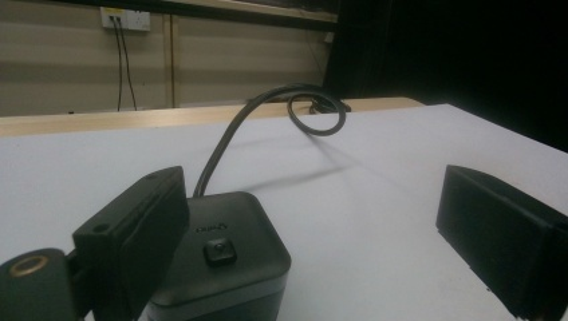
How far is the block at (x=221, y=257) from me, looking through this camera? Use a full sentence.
The scene depth at the block at (x=221, y=257) is 12.0 cm.
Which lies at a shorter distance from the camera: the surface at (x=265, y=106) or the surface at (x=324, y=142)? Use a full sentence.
The surface at (x=265, y=106) and the surface at (x=324, y=142) differ in depth, and the closer of them is the surface at (x=324, y=142).
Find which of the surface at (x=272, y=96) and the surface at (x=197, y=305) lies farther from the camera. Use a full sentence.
From the camera's viewpoint, the farther of the surface at (x=272, y=96) and the surface at (x=197, y=305) is the surface at (x=272, y=96).
